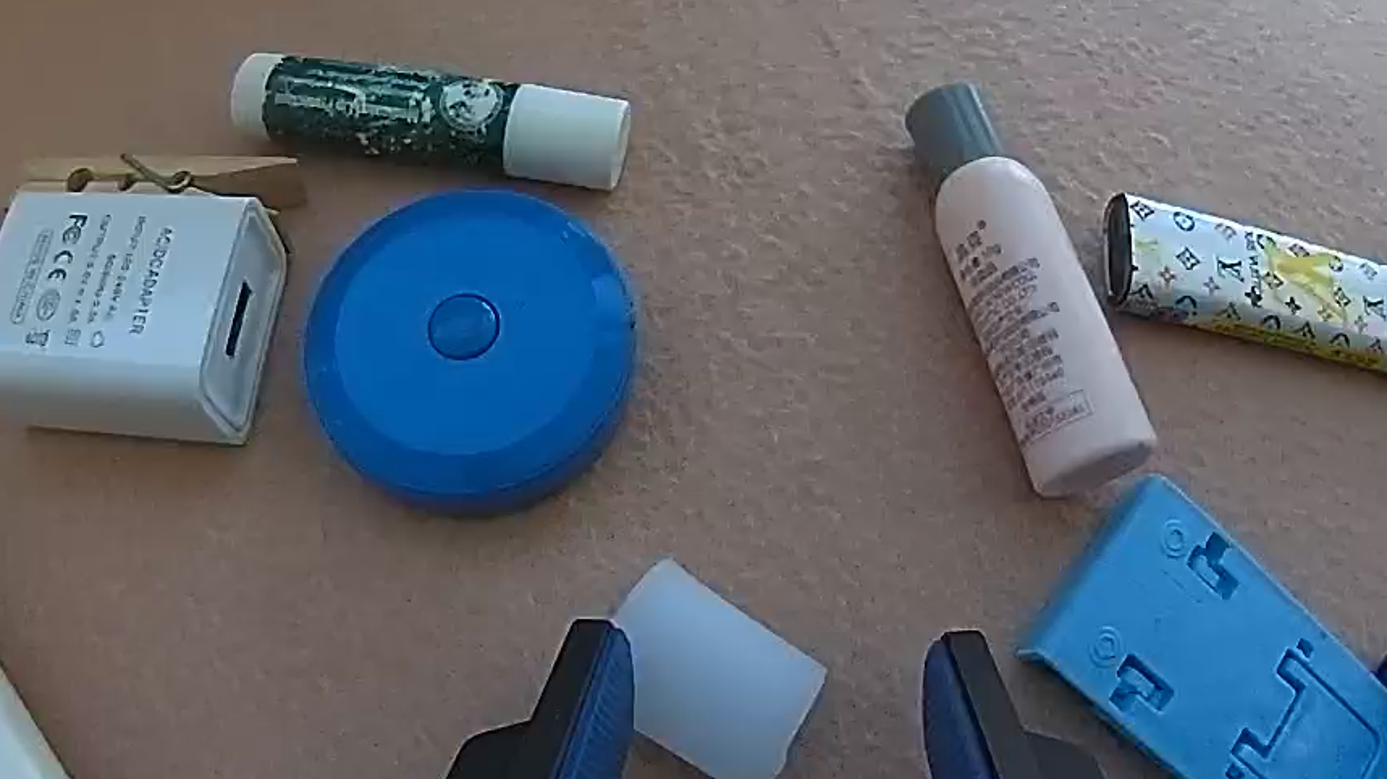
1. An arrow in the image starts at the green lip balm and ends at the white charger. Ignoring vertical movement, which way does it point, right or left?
Left
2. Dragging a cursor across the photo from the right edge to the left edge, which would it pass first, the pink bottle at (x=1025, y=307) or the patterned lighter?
The patterned lighter
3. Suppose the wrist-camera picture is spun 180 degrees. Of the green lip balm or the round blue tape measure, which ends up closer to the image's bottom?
The green lip balm
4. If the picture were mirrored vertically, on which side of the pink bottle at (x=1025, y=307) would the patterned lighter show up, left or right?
Right
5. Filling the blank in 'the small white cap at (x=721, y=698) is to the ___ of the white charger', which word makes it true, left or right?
Right
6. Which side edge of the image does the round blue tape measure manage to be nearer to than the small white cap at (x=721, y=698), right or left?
Left
